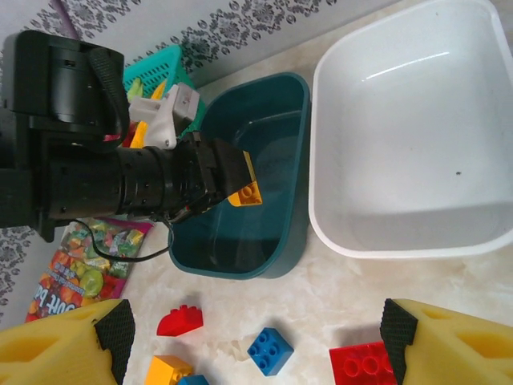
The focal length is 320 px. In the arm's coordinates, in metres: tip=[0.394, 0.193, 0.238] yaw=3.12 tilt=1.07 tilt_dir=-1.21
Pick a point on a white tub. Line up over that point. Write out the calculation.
White tub: pixel (401, 120)
Going straight down, the gripper lands at: (411, 347)
Gap right in the picture ~ 0.040 m, after correcting for the viewing angle (in raw pixels, the point is left of the landing spot)
Gap up in the picture ~ 0.217 m
Picture right, in the arm's axes = (cos(yaw), sin(yaw)) = (cos(3.12), sin(3.12)) = (-1.000, 0.022)
Picture up, in the arm's axes = (-sin(yaw), cos(yaw)) = (-0.022, -1.000)
Move = gap right * picture right + gap up * picture up = 0.040 * (-1.000, 0.022) + 0.217 * (-0.022, -1.000) = (-0.045, -0.216) m
Target = tip + move = (0.394, 0.193) + (-0.045, -0.216) = (0.349, -0.023) m
Distance to move = sqrt((-0.045)**2 + (-0.216)**2) = 0.221 m
Lined up before the move (within 0.02 m)? 0.221 >= 0.02, so no
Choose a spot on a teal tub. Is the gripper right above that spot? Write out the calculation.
Teal tub: pixel (276, 104)
Going straight down, the gripper lands at: (411, 347)
Gap right in the picture ~ -0.095 m
Gap up in the picture ~ 0.295 m
Picture right, in the arm's axes = (cos(yaw), sin(yaw)) = (cos(3.12), sin(3.12)) = (-1.000, 0.022)
Picture up, in the arm's axes = (-sin(yaw), cos(yaw)) = (-0.022, -1.000)
Move = gap right * picture right + gap up * picture up = -0.095 * (-1.000, 0.022) + 0.295 * (-0.022, -1.000) = (0.089, -0.297) m
Target = tip + move = (0.394, 0.193) + (0.089, -0.297) = (0.483, -0.104) m
Distance to move = sqrt(0.089**2 + (-0.297)**2) = 0.310 m
Lined up (within 0.02 m)? 0.310 >= 0.02, so no
